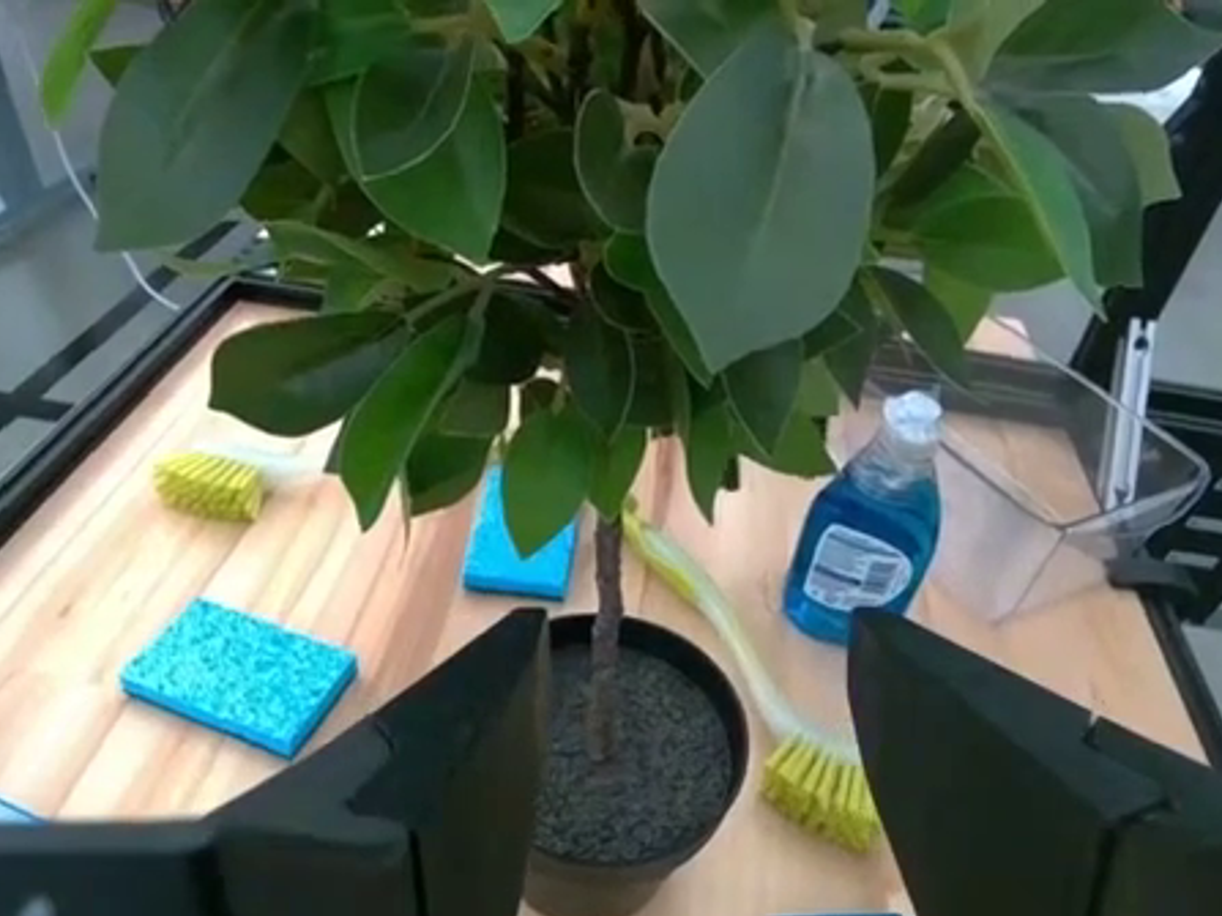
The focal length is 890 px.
Q1. To line the small blue bottle at pixel (870, 534) up horizontally with the blue sponge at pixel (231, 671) in the image, which way should it not slide, left or right?
a) right
b) left
A1. a

Q2. Scanning the photo from the right edge inward, does the small blue bottle at pixel (870, 534) show up earlier than the blue sponge?
a) yes
b) no
A2. a

